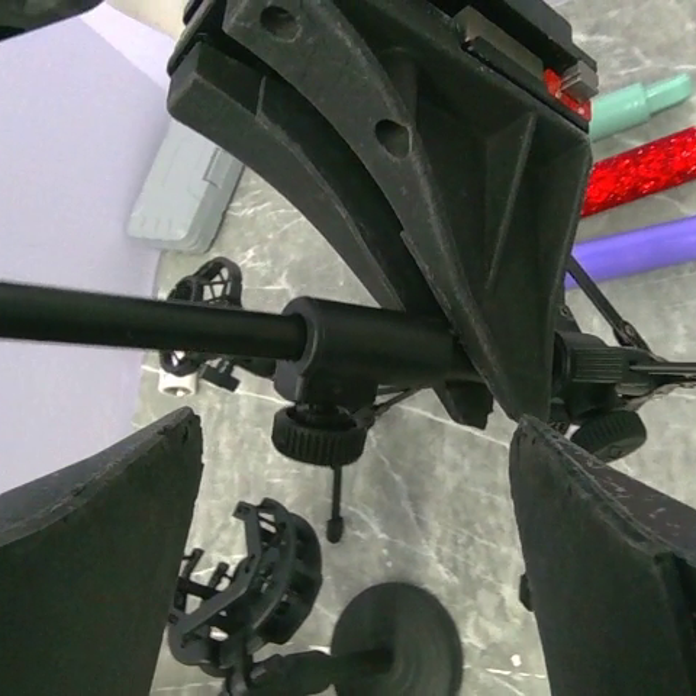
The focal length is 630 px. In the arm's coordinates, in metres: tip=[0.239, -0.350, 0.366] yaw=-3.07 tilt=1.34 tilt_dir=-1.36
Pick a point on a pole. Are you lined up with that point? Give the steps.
Pole: at (58, 315)
Spot straight below the gripper: (357, 425)
Error right in the picture ≈ -0.018 m
Error up in the picture ≈ 0.003 m
Picture right, in the arm's axes = (cos(yaw), sin(yaw)) = (cos(-3.07), sin(-3.07)) = (-0.997, -0.072)
Picture up, in the arm's axes = (-sin(yaw), cos(yaw)) = (0.072, -0.997)
Move = error right * picture right + error up * picture up = -0.018 * (-0.997, -0.072) + 0.003 * (0.072, -0.997) = (0.018, -0.002) m
Goal = tip + move = (0.239, -0.350) + (0.018, -0.002) = (0.257, -0.352) m
Length of the move = sqrt(0.018^2 + (-0.002)^2) = 0.018 m
Lined up (within 0.02 m)? 0.018 < 0.02, so yes
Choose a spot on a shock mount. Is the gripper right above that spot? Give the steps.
Shock mount: at (248, 579)
Spot straight below the gripper: (357, 425)
Error right in the picture ≈ -0.168 m
Error up in the picture ≈ -0.021 m
Picture right, in the arm's axes = (cos(yaw), sin(yaw)) = (cos(-3.07), sin(-3.07)) = (-0.997, -0.072)
Picture up, in the arm's axes = (-sin(yaw), cos(yaw)) = (0.072, -0.997)
Move = error right * picture right + error up * picture up = -0.168 * (-0.997, -0.072) + (-0.021) * (0.072, -0.997) = (0.166, 0.033) m
Goal = tip + move = (0.239, -0.350) + (0.166, 0.033) = (0.405, -0.317) m
Length of the move = sqrt(0.166^2 + 0.033^2) = 0.169 m
Lined up (within 0.02 m)? 0.169 >= 0.02, so no
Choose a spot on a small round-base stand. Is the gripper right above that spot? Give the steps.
Small round-base stand: at (396, 640)
Spot straight below the gripper: (357, 425)
Error right in the picture ≈ -0.168 m, after correcting for the viewing angle (in raw pixels, the point is right of the landing spot)
Error up in the picture ≈ -0.053 m
Picture right, in the arm's axes = (cos(yaw), sin(yaw)) = (cos(-3.07), sin(-3.07)) = (-0.997, -0.072)
Picture up, in the arm's axes = (-sin(yaw), cos(yaw)) = (0.072, -0.997)
Move = error right * picture right + error up * picture up = -0.168 * (-0.997, -0.072) + (-0.053) * (0.072, -0.997) = (0.164, 0.065) m
Goal = tip + move = (0.239, -0.350) + (0.164, 0.065) = (0.403, -0.285) m
Length of the move = sqrt(0.164^2 + 0.065^2) = 0.176 m
Lined up (within 0.02 m)? 0.176 >= 0.02, so no
